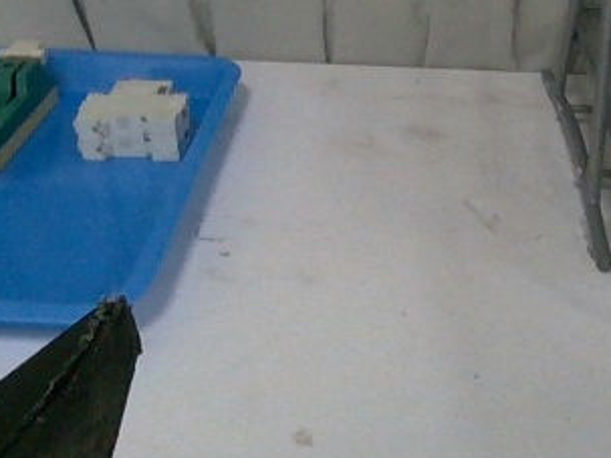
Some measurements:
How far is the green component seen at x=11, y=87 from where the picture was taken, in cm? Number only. 60.8
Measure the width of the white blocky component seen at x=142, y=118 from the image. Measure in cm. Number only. 8.1
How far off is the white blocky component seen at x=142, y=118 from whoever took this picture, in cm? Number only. 57.6
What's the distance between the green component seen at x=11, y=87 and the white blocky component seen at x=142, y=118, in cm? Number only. 11.6
